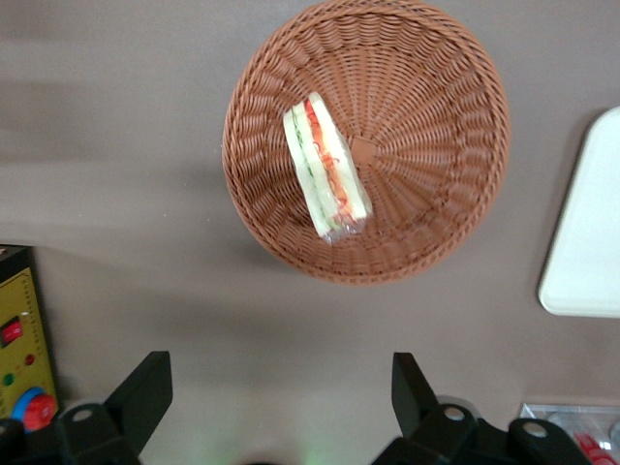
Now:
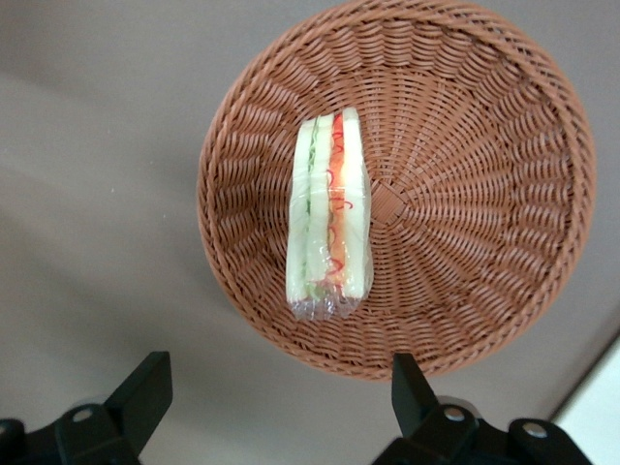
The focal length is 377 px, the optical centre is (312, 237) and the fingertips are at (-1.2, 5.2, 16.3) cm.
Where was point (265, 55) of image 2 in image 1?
[243, 79]
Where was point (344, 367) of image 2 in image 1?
[375, 277]
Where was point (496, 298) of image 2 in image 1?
[466, 189]
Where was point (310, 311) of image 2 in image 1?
[336, 236]
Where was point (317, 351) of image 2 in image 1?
[353, 273]
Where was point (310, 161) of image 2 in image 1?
[299, 140]
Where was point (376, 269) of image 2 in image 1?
[373, 200]
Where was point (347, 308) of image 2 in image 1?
[359, 225]
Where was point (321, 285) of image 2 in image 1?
[338, 218]
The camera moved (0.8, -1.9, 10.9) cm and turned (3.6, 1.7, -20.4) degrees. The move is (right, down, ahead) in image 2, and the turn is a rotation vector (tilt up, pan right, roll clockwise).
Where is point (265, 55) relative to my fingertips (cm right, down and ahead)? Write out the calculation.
Same point in image 1: (243, 79)
Lens distortion: small
With the camera's turn undone = (243, 79) rotated by (-3.6, -1.7, 20.4) degrees = (288, 90)
Parallax in y = 90 - 55 = 35 px
Pixels from centre = 90 - 237 = -147 px
Depth = (focal length × move down - pixels from centre × move ahead) / parallax = (377 × (-1.9) - (-147) × 10.9) / 35 = (-716.3 - (-1602.3)) / 35 = 886 / 35 = 25.3 cm
Right of the camera = (x - centre x) × depth / focal length = (265 - 312) × 25.3 / 377 = -3.2 cm
Down from the camera = (y - centre y) × depth / focal length = (55 - 237) × 25.3 / 377 = -12.2 cm
Offset = (right, down, depth) - fingertips = (-3.2, -12.2, 25.3) - (-1.2, 5.2, 16.3) = (-2.0, -17.4, 9.0) cm
Between the fingers? no
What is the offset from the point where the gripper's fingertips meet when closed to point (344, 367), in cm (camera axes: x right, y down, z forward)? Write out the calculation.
Same point in image 1: (375, 277)
Lens distortion: small
With the camera's turn undone = (375, 277) rotated by (-3.6, -1.7, 20.4) degrees = (342, 318)
Parallax in y = 318 - 367 = -49 px
Pixels from centre = 318 - 237 = 81 px
Depth = (focal length × move down - pixels from centre × move ahead) / parallax = (377 × (-1.9) - 81 × 10.9) / (-49) = (-716.3 - 882.9) / (-49) = -1599.2 / (-49) = 32.6 cm
Right of the camera = (x - centre x) × depth / focal length = (344 - 312) × 32.6 / 377 = 2.8 cm
Down from the camera = (y - centre y) × depth / focal length = (367 - 237) × 32.6 / 377 = 11.2 cm
Offset = (right, down, depth) - fingertips = (2.8, 11.2, 32.6) - (-1.2, 5.2, 16.3) = (4.0, 6.0, 16.3) cm
Between the fingers? no
